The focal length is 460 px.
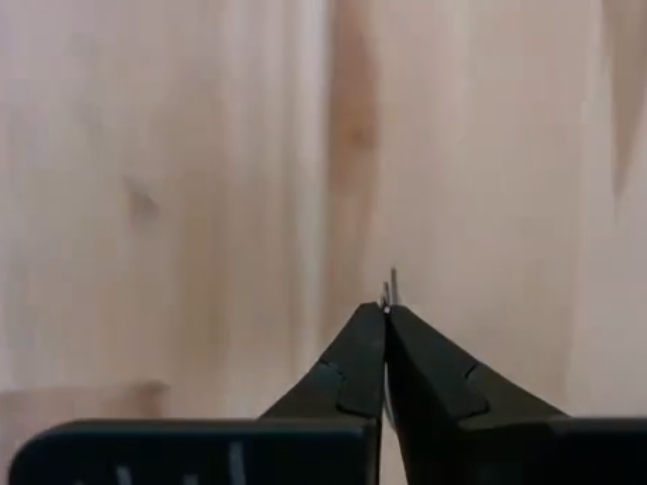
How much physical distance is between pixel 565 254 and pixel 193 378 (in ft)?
0.413

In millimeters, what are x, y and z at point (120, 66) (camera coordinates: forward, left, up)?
(121, 53, 46)

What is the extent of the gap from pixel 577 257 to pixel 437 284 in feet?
0.173

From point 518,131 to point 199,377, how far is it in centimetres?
12.3

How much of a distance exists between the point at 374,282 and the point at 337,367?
6.9cm

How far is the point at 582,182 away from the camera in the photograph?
151 millimetres

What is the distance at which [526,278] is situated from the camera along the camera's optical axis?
0.149 m

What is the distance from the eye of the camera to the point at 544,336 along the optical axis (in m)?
0.152

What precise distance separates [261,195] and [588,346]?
125 mm

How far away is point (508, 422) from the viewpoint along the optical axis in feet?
0.180

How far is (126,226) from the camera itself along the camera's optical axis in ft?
0.407

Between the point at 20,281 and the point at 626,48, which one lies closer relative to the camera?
the point at 20,281

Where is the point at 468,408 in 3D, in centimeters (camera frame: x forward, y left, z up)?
(5.9, -1.9, -2.2)

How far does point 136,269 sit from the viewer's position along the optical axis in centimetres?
12.5

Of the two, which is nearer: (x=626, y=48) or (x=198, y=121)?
(x=198, y=121)

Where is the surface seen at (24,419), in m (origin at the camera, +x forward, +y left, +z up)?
(0.123, 0.079, -0.047)

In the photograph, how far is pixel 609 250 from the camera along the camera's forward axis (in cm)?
15.5

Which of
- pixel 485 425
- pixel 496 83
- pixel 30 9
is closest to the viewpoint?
pixel 485 425

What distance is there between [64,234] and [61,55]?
0.149 ft

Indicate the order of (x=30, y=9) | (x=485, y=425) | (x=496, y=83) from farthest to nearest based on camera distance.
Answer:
(x=496, y=83) > (x=30, y=9) > (x=485, y=425)

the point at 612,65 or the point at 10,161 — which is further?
the point at 612,65

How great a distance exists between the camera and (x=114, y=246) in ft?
0.406

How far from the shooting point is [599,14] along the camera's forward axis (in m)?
0.147
